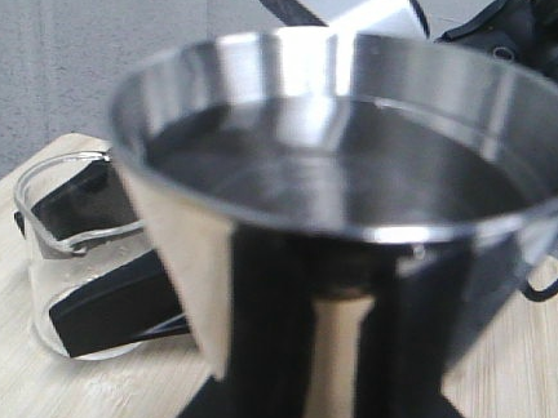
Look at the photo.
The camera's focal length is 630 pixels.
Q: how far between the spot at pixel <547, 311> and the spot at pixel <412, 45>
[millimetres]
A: 229 mm.
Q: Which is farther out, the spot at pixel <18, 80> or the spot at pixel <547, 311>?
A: The spot at pixel <18, 80>.
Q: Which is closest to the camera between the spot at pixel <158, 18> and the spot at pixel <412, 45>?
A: The spot at pixel <412, 45>.
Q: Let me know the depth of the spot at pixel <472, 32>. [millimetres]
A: 282 mm.
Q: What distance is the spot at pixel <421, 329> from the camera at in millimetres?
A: 62 mm.
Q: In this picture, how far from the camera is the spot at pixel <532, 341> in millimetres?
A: 274 mm.
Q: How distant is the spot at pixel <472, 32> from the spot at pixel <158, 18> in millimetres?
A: 388 mm.
